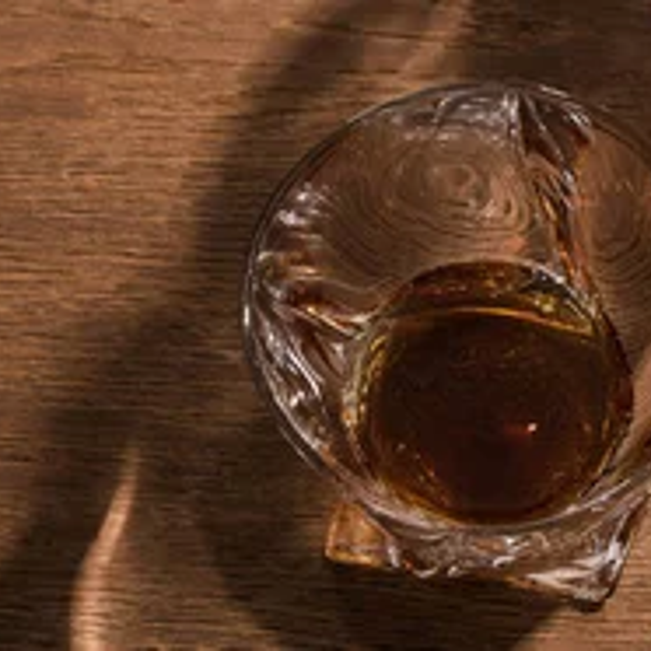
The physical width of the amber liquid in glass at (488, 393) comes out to 5.2 cm.
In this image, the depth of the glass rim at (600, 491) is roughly 59.5 cm.
